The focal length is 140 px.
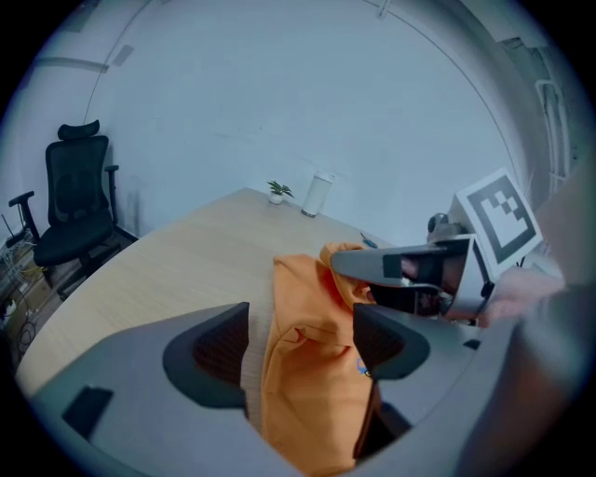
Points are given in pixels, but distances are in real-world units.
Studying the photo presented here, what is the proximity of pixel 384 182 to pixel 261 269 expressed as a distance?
72.2 cm

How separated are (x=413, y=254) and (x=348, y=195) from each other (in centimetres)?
64.2

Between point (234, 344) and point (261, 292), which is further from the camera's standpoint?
point (261, 292)

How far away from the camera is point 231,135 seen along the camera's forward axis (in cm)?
53.0

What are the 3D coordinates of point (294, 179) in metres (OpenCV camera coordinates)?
(-0.029, -0.274, 0.636)

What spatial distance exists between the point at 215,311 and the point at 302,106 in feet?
2.42

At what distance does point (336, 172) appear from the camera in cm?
62.2

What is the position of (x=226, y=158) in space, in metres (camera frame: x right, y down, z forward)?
(-0.356, -0.378, 0.580)

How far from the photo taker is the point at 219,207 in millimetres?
369

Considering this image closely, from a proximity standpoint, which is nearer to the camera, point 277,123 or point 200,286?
point 200,286

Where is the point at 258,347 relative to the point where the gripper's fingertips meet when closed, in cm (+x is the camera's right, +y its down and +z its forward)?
(-5.4, 6.6, 1.6)

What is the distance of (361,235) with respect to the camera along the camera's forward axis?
0.67 meters

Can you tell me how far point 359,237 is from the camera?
63.4 cm

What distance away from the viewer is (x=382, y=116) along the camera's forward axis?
0.48m

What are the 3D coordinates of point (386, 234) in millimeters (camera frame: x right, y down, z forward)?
(520, -18, 777)

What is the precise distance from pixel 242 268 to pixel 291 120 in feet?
2.09

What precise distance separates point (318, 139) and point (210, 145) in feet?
1.68

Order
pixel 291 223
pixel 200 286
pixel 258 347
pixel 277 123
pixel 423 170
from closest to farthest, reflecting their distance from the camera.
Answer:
pixel 258 347
pixel 200 286
pixel 291 223
pixel 277 123
pixel 423 170

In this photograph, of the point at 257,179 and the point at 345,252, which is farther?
the point at 257,179

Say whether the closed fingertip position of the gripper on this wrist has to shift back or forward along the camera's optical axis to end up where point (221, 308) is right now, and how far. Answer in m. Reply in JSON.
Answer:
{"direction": "back", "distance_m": 0.042}

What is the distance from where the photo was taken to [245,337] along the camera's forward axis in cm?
7.5

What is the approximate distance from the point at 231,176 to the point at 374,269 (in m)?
0.73

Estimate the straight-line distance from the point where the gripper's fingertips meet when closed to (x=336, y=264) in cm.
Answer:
5.5

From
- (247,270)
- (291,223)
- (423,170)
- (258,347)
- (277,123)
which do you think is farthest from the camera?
(423,170)

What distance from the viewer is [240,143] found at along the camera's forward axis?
55.2 cm

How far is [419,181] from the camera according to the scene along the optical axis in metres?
0.62

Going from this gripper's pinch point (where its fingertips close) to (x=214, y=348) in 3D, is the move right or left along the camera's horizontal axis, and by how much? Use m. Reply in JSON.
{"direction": "left", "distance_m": 0.046}
